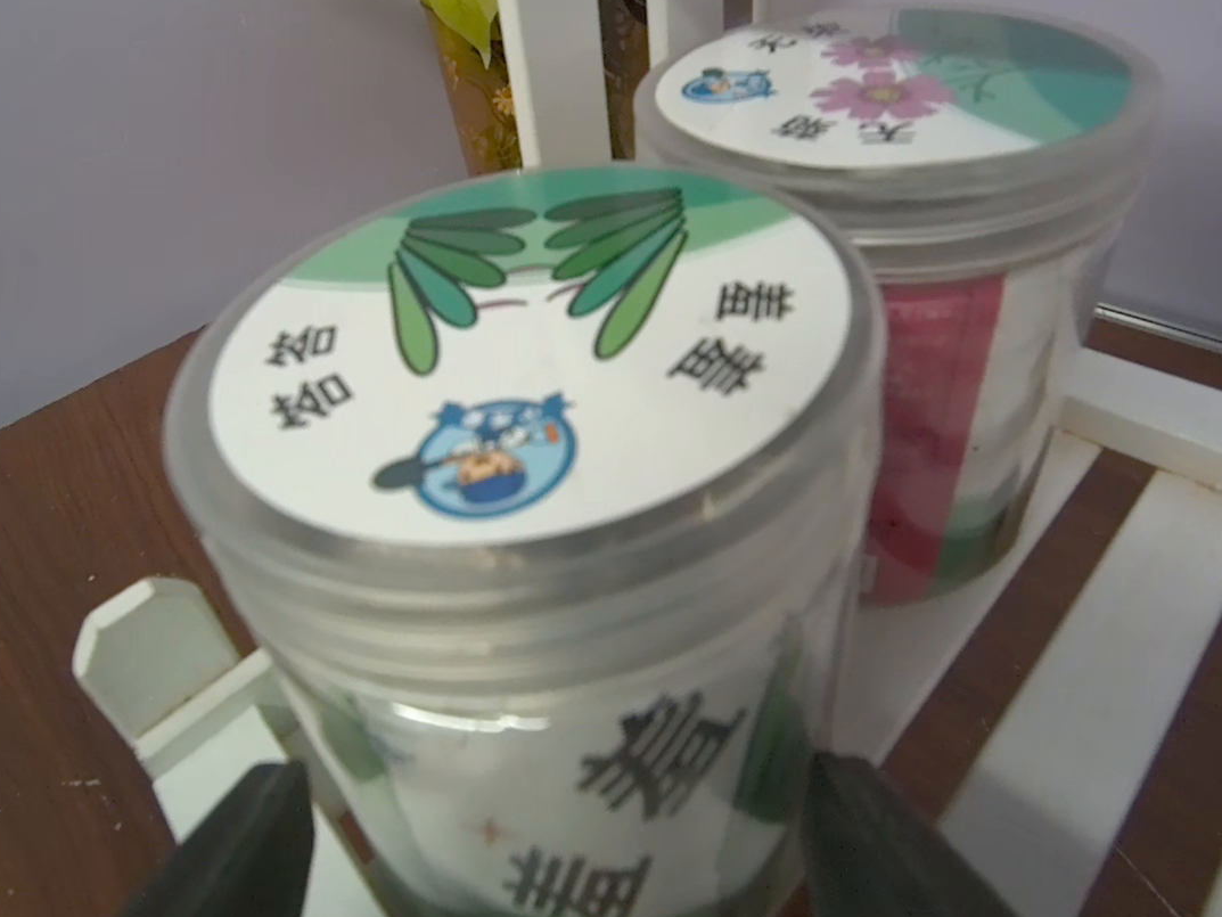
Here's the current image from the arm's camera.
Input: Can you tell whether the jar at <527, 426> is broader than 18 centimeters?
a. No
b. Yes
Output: a
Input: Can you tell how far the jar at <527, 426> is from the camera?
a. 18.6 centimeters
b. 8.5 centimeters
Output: b
